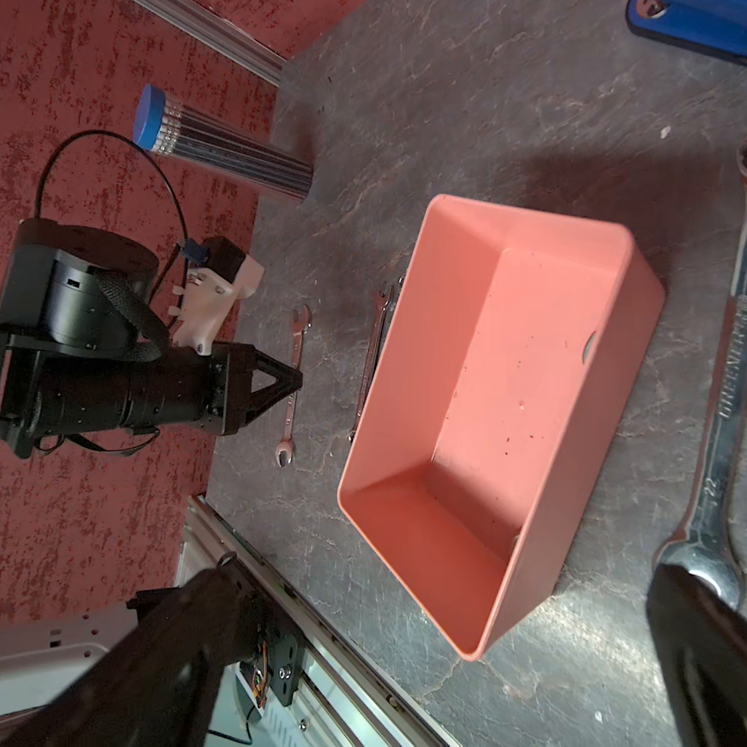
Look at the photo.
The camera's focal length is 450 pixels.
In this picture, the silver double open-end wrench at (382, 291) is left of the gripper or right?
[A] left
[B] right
[A] left

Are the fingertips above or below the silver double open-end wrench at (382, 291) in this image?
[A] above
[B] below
[B] below

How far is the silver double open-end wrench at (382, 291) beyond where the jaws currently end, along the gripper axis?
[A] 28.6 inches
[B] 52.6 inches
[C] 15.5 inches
[C] 15.5 inches

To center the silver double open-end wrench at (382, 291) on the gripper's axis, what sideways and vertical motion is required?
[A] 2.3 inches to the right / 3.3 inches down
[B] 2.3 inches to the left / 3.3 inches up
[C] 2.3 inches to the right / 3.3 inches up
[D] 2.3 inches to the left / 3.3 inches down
[D] 2.3 inches to the left / 3.3 inches down

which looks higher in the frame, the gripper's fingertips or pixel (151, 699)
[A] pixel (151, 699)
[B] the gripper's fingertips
[B] the gripper's fingertips

